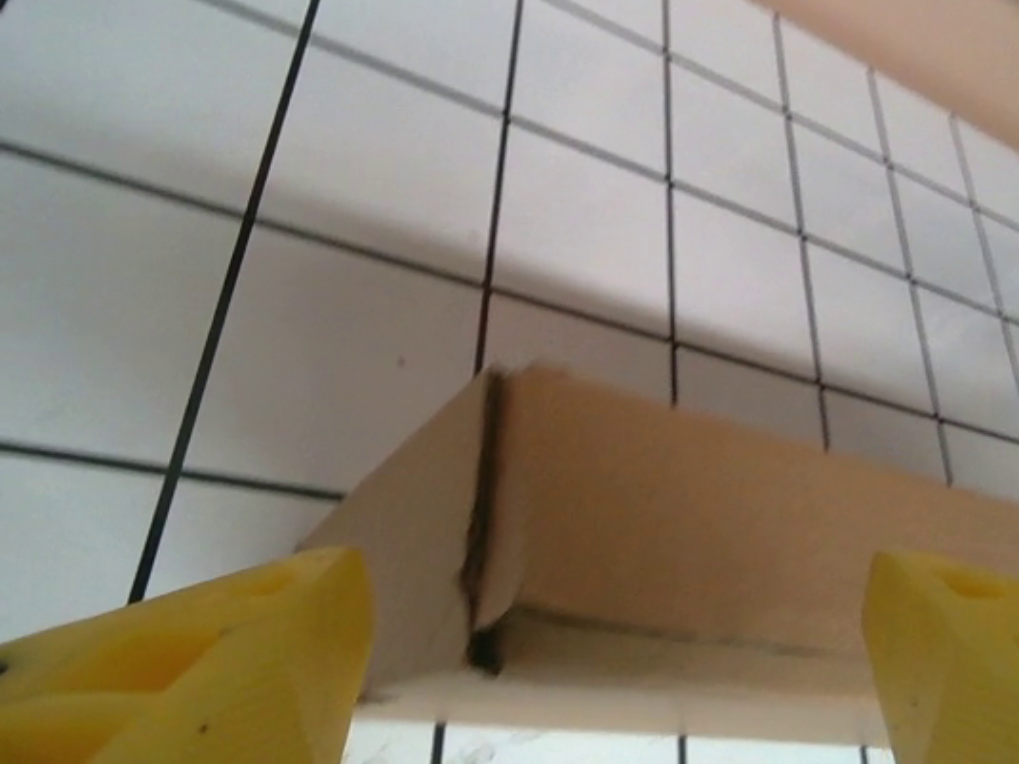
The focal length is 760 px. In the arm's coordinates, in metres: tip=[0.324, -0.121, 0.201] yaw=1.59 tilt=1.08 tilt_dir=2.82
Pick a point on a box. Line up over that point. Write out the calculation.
Box: pixel (599, 559)
Spot straight below the gripper: (520, 612)
Offset right in the picture ≈ 0.013 m
Offset up in the picture ≈ 0.009 m
Picture right, in the arm's axes = (cos(yaw), sin(yaw)) = (cos(1.59), sin(1.59)) = (-0.019, 1.000)
Picture up, in the arm's axes = (-sin(yaw), cos(yaw)) = (-1.000, -0.019)
Move = offset right * picture right + offset up * picture up = 0.013 * (-0.019, 1.000) + 0.009 * (-1.000, -0.019) = (-0.009, 0.013) m
Goal = tip + move = (0.324, -0.121) + (-0.009, 0.013) = (0.315, -0.108) m
Distance to move = sqrt((-0.009)^2 + 0.013^2) = 0.016 m
Already lined up (within 0.02 m)? 0.016 < 0.02, so yes
